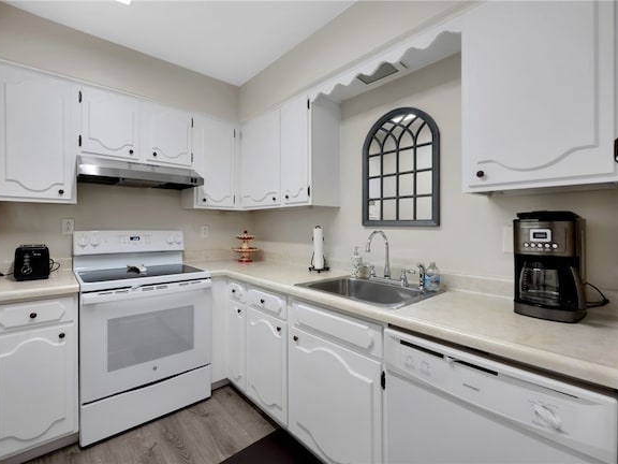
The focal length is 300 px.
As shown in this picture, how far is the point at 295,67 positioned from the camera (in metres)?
2.19

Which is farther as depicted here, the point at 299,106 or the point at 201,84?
the point at 201,84

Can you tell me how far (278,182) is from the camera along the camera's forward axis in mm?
2340

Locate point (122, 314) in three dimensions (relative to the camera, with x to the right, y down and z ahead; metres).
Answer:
(-1.10, 0.48, 1.75)

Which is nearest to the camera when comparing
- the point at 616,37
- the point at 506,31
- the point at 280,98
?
the point at 616,37

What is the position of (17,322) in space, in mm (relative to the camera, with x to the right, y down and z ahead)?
(-1459, 453, 1468)

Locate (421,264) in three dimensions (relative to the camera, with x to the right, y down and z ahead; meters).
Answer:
(0.59, 0.17, 1.65)

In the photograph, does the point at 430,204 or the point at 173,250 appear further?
the point at 173,250

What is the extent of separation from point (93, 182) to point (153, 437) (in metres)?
1.74

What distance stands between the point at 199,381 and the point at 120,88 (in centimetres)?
216

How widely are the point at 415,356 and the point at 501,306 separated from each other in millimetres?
483

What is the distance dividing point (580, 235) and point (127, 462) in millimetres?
2292

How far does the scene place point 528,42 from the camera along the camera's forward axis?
112 cm

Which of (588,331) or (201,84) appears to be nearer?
(588,331)

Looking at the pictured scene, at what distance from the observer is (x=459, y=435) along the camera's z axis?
100 cm

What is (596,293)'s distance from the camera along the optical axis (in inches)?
48.5

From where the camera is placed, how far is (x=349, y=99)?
7.15ft

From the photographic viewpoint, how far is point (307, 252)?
98.9 inches

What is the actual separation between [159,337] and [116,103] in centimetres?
165

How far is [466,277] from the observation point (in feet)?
5.16

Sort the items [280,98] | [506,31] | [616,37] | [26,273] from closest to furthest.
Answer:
[616,37] → [506,31] → [26,273] → [280,98]

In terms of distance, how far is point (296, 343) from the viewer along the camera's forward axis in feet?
5.35

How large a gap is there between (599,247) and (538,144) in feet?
1.64
